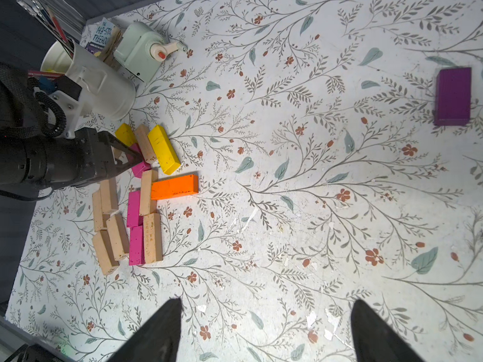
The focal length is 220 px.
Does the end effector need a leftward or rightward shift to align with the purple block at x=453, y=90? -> right
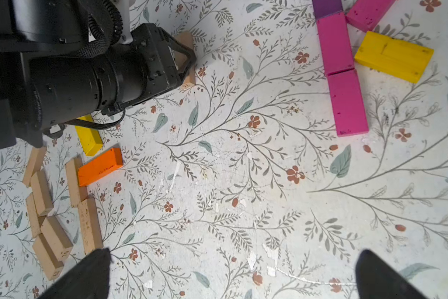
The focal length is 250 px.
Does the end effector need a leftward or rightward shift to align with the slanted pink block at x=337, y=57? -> right
